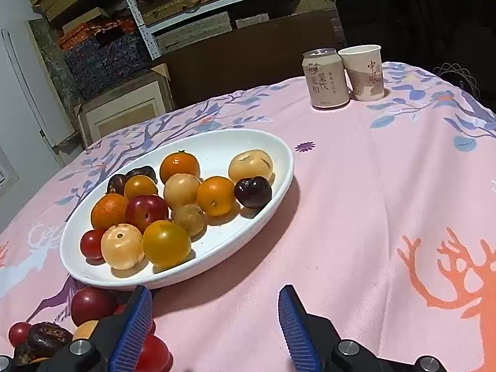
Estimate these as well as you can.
Considering only the image's vertical axis, the way the white paper cup at 361,60 lies from the tan round fruit at 121,240 is up.
Carrying the orange at 215,196 to the tan round fruit at 121,240 means a horizontal move to the left in the frame.
Which way the white oval plate at 215,149 moves to reach the white paper cup at 361,60, left or right in the image: right.
The white paper cup at 361,60 is the target; the vertical direction the white oval plate at 215,149 needs to travel in the image is up.
the white oval plate at 215,149 is the destination; in depth from the camera, the tan round fruit at 121,240 goes farther
The vertical direction in the picture that takes the white paper cup at 361,60 to the orange at 215,196 is down.
